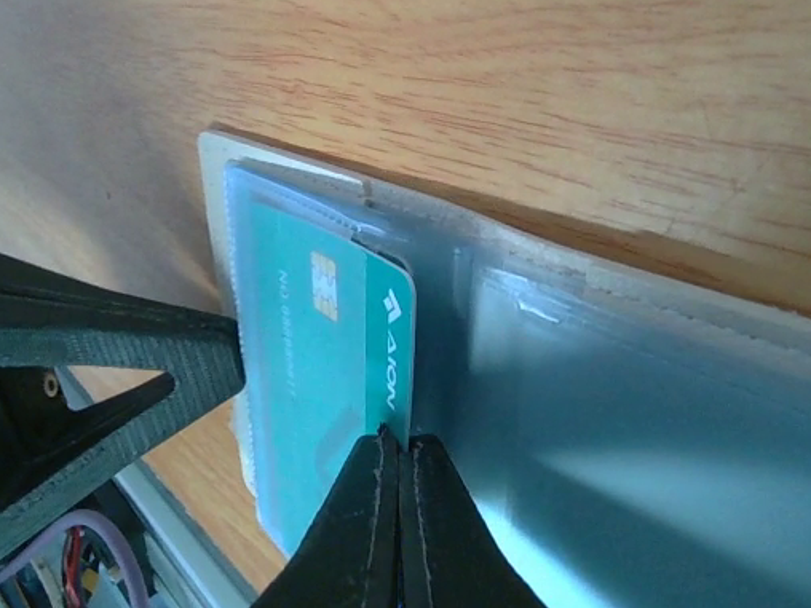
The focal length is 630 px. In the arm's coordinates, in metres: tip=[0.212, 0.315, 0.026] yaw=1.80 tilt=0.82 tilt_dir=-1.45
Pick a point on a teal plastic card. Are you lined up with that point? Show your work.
Teal plastic card: at (329, 355)
Where the gripper would land if lowered vertically: (457, 430)
Gap right in the image ≈ -0.023 m
Gap up in the image ≈ 0.008 m
Image right, in the arm's axes = (cos(yaw), sin(yaw)) = (cos(1.80), sin(1.80)) = (-0.227, 0.974)
Image up, in the arm's axes = (-sin(yaw), cos(yaw)) = (-0.974, -0.227)
Move = gap right * image right + gap up * image up = -0.023 * (-0.227, 0.974) + 0.008 * (-0.974, -0.227) = (-0.003, -0.024) m
Goal = tip + move = (0.212, 0.315) + (-0.003, -0.024) = (0.209, 0.291) m
Distance to move = sqrt((-0.003)^2 + (-0.024)^2) = 0.024 m
Lined up (within 0.02 m)? 0.024 >= 0.02, so no
